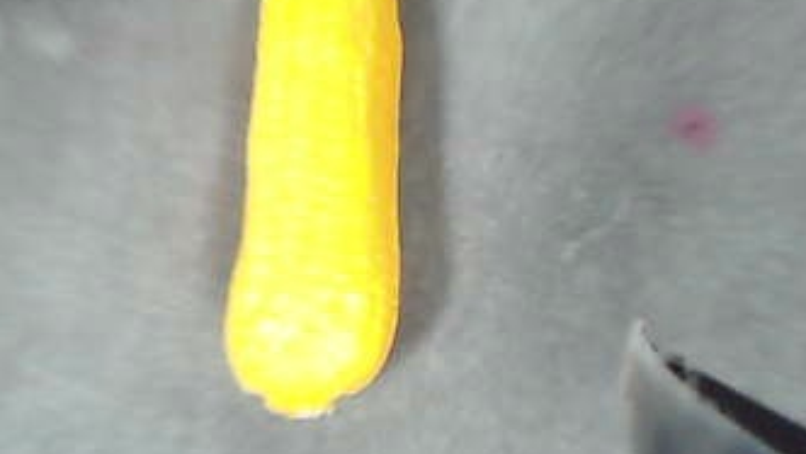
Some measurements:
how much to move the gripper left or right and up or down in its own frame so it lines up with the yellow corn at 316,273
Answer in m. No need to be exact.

0.01 m to the right, 0.05 m down.

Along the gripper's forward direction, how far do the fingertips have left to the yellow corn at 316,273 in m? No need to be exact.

0.11 m.

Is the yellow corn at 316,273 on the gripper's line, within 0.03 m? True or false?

False.

